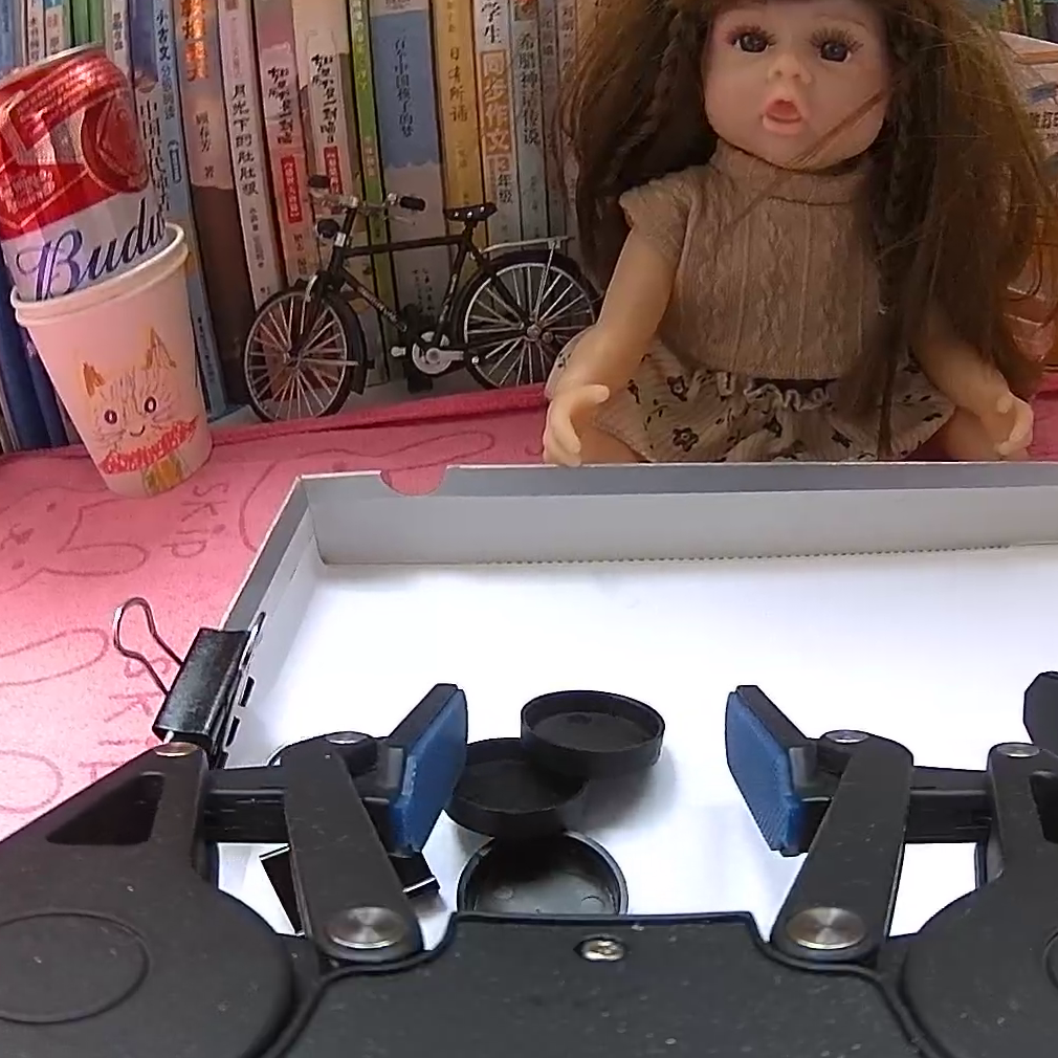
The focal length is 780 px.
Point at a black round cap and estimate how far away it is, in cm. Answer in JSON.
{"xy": [586, 733], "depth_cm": 17.2}
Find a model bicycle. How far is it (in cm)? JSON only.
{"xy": [515, 304], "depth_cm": 34.5}
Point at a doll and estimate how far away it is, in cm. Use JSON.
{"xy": [818, 204], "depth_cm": 25.7}
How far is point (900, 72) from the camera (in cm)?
22.0
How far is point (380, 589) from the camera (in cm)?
23.8
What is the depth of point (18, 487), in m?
0.299
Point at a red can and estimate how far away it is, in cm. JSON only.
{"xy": [57, 138], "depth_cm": 20.3}
